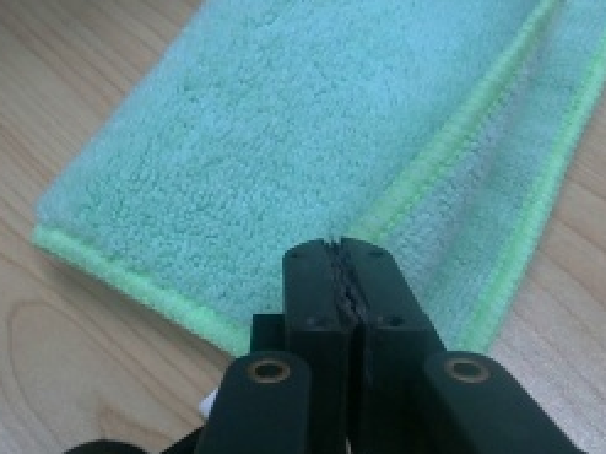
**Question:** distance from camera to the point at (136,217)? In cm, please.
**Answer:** around 15.1 cm

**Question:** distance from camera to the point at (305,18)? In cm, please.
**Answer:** around 18.6 cm

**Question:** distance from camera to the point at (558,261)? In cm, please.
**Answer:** around 14.1 cm

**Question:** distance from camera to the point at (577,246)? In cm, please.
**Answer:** around 14.2 cm

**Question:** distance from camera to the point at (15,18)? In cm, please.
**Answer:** around 20.8 cm

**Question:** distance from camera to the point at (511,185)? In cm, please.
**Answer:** around 14.3 cm

